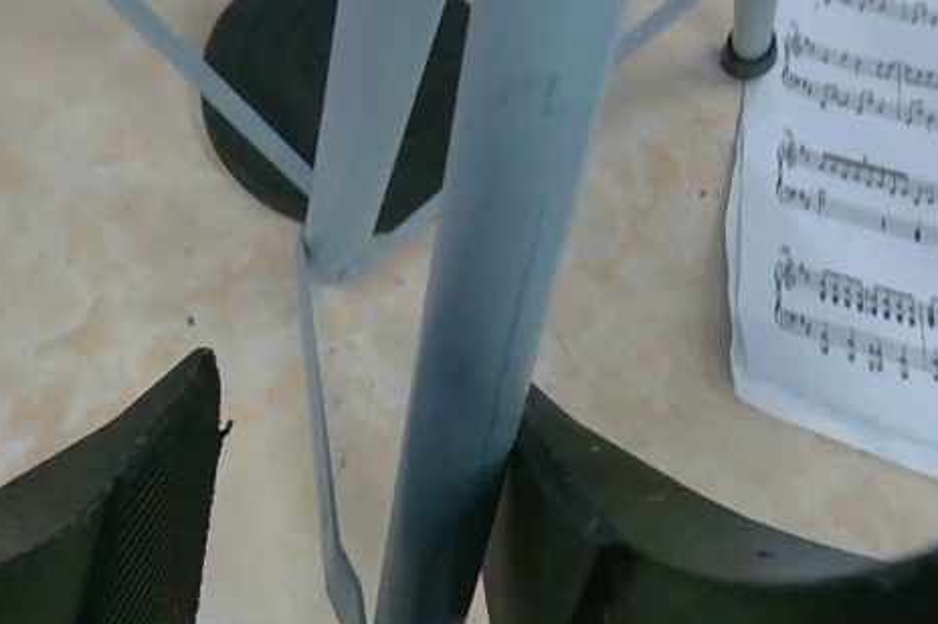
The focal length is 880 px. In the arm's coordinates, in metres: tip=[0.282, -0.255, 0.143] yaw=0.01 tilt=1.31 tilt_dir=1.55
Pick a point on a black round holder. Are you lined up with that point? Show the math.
Black round holder: at (267, 51)
Spot straight below the gripper: (343, 371)
Offset right in the picture ≈ -0.015 m
Offset up in the picture ≈ 0.151 m
Picture right, in the arm's axes = (cos(yaw), sin(yaw)) = (cos(0.01), sin(0.01)) = (1.000, 0.010)
Picture up, in the arm's axes = (-sin(yaw), cos(yaw)) = (-0.010, 1.000)
Move = offset right * picture right + offset up * picture up = -0.015 * (1.000, 0.010) + 0.151 * (-0.010, 1.000) = (-0.017, 0.151) m
Goal = tip + move = (0.282, -0.255) + (-0.017, 0.151) = (0.265, -0.104) m
Length of the move = sqrt((-0.017)^2 + 0.151^2) = 0.152 m
Lined up (within 0.02 m)? 0.152 >= 0.02, so no
